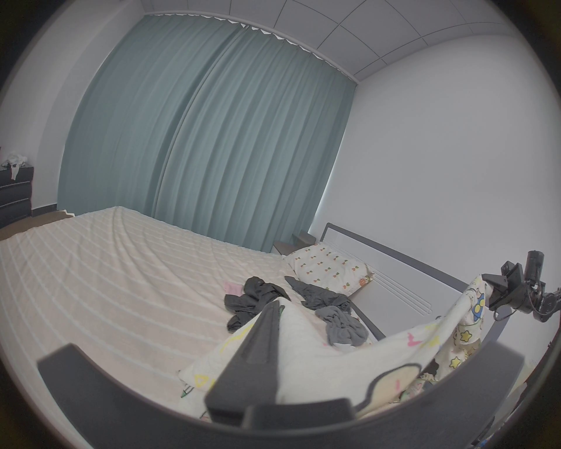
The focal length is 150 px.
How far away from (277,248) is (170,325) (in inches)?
52.84

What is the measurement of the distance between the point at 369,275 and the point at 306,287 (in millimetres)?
401

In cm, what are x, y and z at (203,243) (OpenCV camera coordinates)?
(-58.0, 14.4, 106.9)

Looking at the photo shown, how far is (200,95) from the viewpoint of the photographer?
108.6 centimetres

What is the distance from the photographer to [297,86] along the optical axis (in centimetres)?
132.7

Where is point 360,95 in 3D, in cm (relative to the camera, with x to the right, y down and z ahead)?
(105.1, -167.8, 143.8)

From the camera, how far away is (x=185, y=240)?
0.994 meters

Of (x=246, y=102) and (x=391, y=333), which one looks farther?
(x=246, y=102)

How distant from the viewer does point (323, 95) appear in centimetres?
145.2

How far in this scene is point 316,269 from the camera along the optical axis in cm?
103.9

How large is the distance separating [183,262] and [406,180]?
143.5 centimetres

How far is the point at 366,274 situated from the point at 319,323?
41.8 centimetres

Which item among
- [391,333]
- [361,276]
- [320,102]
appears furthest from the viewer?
[320,102]

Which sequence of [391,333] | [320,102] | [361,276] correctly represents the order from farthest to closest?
1. [320,102]
2. [361,276]
3. [391,333]

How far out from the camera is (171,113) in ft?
3.440

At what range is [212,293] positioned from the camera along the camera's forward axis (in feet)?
1.988

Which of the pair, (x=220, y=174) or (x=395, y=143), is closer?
(x=395, y=143)

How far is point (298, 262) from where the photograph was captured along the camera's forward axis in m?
1.167

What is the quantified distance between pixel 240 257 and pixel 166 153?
119.7cm

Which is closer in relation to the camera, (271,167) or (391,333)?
(391,333)

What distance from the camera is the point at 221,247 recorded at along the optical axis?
1.130 meters

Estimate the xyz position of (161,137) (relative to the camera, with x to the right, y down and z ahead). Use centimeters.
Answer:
(-112.2, -82.5, 108.0)

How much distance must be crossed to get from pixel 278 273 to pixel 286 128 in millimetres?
1417
